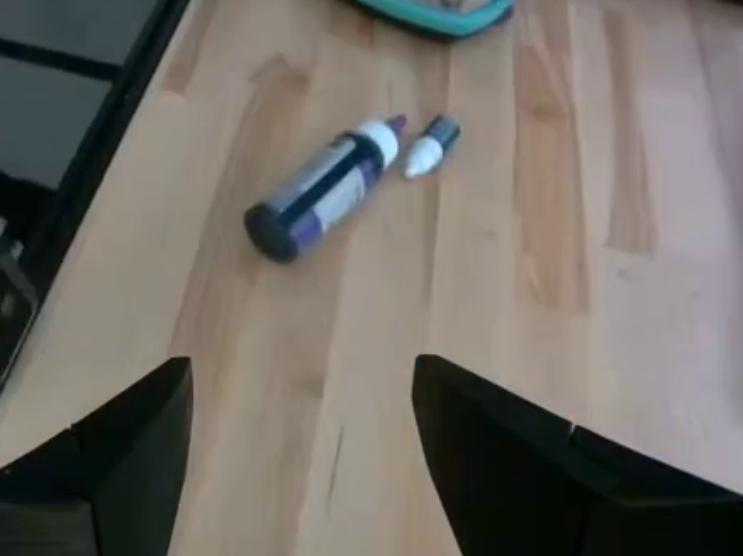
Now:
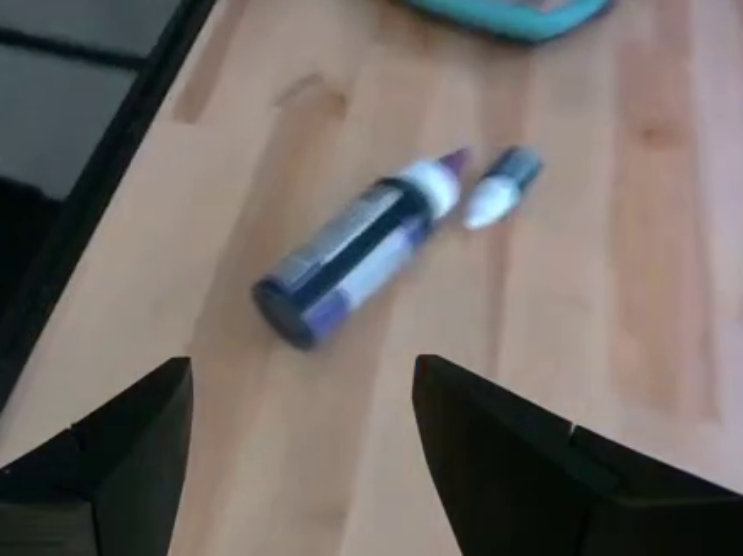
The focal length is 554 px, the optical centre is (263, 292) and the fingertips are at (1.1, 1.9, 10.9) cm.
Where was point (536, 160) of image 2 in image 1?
[455, 127]
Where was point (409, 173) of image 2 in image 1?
[363, 128]
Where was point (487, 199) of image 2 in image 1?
[420, 155]
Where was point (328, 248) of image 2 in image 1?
[304, 181]
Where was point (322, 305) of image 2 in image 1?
[302, 225]
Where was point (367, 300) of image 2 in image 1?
[334, 225]
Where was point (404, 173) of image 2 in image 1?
[359, 128]
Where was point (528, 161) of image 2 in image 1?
[449, 128]
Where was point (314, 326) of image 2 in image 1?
[296, 240]
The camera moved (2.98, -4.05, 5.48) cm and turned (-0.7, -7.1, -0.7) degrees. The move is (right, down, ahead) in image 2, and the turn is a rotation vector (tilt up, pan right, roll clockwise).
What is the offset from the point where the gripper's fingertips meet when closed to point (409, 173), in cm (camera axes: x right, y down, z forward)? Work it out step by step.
In image 1: (363, 128)
Lens distortion: small
Without the rotation = (363, 128) rotated by (0.7, 7.1, 0.7) degrees = (439, 117)
Parallax in y = 117 − 173 = -56 px
Pixels from centre = 117 − 292 = -175 px
Depth = (focal length × move down − pixels from centre × move ahead) ÷ parallax = (554 × (-4.05) − (-175) × 5.48) ÷ (-56) = (-2243.7 − (-959)) ÷ (-56) = -1284.7 ÷ (-56) = 22.9 cm
Right of the camera = (x − centre x) × depth ÷ focal length = (409 − 263) × 22.9 ÷ 554 = 6.0 cm
Down from the camera = (y − centre y) × depth ÷ focal length = (173 − 292) × 22.9 ÷ 554 = -4.9 cm
From the fingertips = (right, down, depth) − fingertips = (6.0, -4.9, 22.9) − (1.1, 1.9, 10.9) = (4.9, -6.8, 12.0) cm
Is that point where the fingertips would close? no
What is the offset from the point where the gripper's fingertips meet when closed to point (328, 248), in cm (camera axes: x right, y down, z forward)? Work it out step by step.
In image 1: (304, 181)
Lens distortion: small
Without the rotation = (304, 181) rotated by (0.7, 7.1, 0.7) degrees = (376, 173)
Parallax in y = 173 − 248 = -75 px
Pixels from centre = 173 − 292 = -119 px
Depth = (focal length × move down − pixels from centre × move ahead) ÷ parallax = (554 × (-4.05) − (-119) × 5.48) ÷ (-75) = (-2243.7 − (-652.12)) ÷ (-75) = -1591.58 ÷ (-75) = 21.2 cm
Right of the camera = (x − centre x) × depth ÷ focal length = (328 − 263) × 21.2 ÷ 554 = 2.5 cm
Down from the camera = (y − centre y) × depth ÷ focal length = (248 − 292) × 21.2 ÷ 554 = -1.7 cm
From the fingertips = (right, down, depth) − fingertips = (2.5, -1.7, 21.2) − (1.1, 1.9, 10.9) = (1.4, -3.6, 10.3) cm
Is that point where the fingertips would close? no
